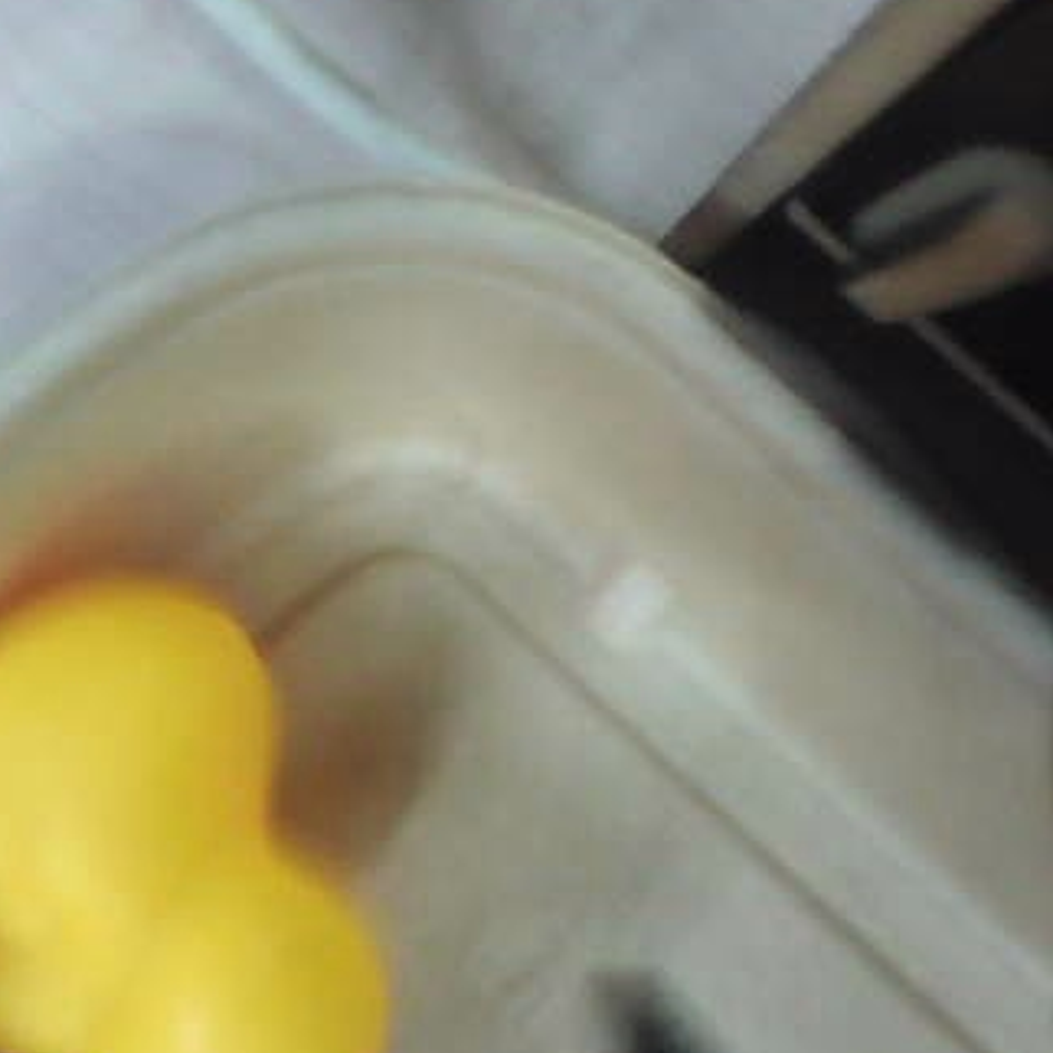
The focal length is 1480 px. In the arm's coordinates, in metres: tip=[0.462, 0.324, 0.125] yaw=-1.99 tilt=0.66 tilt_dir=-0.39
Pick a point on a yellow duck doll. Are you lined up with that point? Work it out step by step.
Yellow duck doll: pixel (119, 864)
Where the gripper would land if lowered straight down: (308, 879)
Gap right in the image ~ -0.016 m
Gap up in the image ~ 0.002 m
Image right, in the arm's axes = (cos(yaw), sin(yaw)) = (cos(-1.99), sin(-1.99)) = (-0.407, -0.913)
Image up, in the arm's axes = (-sin(yaw), cos(yaw)) = (0.913, -0.407)
Move = gap right * image right + gap up * image up = -0.016 * (-0.407, -0.913) + 0.002 * (0.913, -0.407) = (0.008, 0.014) m
New position = tip + move = (0.462, 0.324) + (0.008, 0.014) = (0.470, 0.338) m
Length of the move = sqrt(0.008**2 + 0.014**2) = 0.016 m
Lined up (within 0.02 m)? 0.016 < 0.02, so yes
